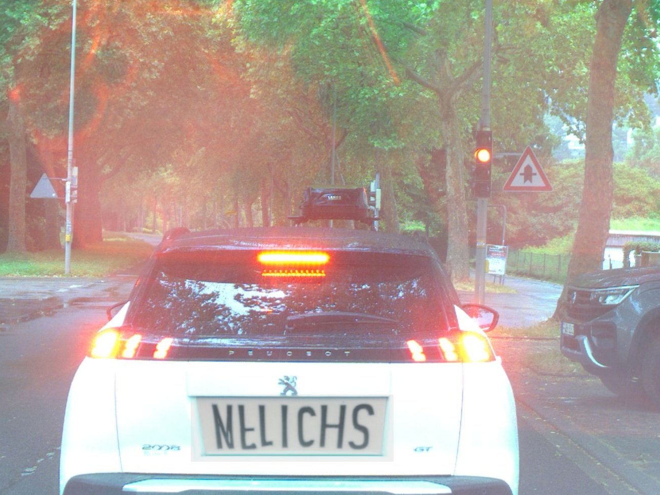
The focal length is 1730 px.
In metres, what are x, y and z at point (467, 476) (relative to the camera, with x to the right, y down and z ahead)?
(0.49, 0.82, 6.21)

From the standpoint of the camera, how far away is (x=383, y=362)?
6.20m

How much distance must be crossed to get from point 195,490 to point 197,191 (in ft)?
3.47

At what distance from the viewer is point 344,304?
619cm

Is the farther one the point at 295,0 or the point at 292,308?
the point at 295,0

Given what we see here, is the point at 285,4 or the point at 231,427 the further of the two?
the point at 285,4

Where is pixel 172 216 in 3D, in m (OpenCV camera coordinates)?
(-0.56, -0.11, 6.18)

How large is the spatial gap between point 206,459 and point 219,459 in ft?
0.15

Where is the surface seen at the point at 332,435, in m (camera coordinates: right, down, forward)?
(0.01, 0.67, 6.20)

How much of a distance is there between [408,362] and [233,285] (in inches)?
27.0

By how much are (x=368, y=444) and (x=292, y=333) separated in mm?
476

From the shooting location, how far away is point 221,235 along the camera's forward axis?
6196 millimetres

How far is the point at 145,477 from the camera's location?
624 centimetres

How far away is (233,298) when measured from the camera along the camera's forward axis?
6259 millimetres

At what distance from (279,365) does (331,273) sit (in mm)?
371

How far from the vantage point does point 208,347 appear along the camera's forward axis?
6274 millimetres

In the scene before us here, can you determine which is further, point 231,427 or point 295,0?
point 295,0

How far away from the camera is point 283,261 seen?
244 inches

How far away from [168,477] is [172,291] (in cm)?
66

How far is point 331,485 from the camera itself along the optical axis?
615 centimetres

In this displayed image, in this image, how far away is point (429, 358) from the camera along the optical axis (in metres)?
6.23
